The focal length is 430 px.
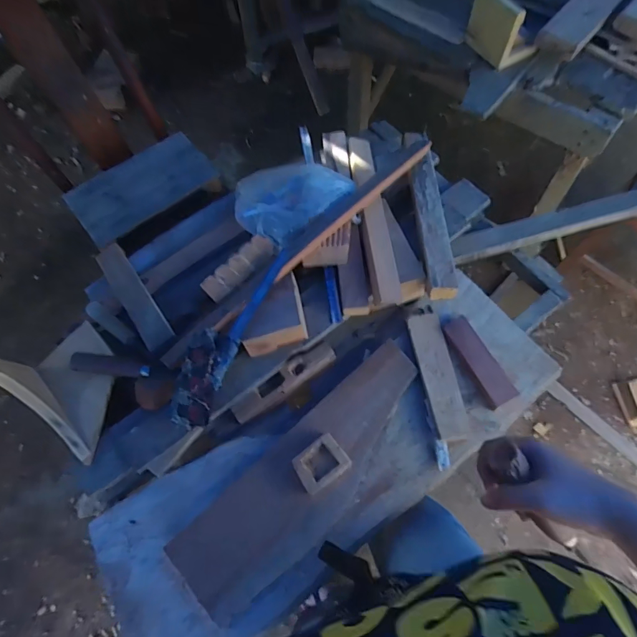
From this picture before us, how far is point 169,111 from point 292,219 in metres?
1.714

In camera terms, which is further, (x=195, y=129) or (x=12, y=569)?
(x=195, y=129)

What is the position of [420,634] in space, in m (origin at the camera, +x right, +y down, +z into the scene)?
(0.047, 0.146, 0.197)

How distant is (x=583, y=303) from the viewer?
5.455ft

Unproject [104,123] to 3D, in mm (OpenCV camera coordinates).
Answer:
(-594, -543, 1182)

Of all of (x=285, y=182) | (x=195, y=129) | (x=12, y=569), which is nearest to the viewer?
(x=285, y=182)

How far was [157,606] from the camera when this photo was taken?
2.167 feet

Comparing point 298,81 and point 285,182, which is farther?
point 298,81

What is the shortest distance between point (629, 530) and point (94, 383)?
2.496ft

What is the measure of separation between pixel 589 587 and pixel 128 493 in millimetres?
738

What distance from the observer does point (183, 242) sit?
896mm

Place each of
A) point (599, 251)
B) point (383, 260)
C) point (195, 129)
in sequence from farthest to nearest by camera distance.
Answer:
point (195, 129)
point (599, 251)
point (383, 260)

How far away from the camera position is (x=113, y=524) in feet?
2.340

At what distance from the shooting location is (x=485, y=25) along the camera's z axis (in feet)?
3.489

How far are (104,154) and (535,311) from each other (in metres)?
1.218

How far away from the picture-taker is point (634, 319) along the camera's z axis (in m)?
1.577

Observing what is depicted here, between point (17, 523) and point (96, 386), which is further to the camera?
point (17, 523)

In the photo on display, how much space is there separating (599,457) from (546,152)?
1.217m

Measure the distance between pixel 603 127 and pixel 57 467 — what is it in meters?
1.916

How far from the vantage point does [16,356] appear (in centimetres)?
171.1

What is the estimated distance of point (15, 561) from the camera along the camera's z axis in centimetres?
135.6

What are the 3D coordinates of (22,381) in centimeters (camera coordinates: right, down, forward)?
(-49.0, 10.4, 70.4)

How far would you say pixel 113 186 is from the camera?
1.221m
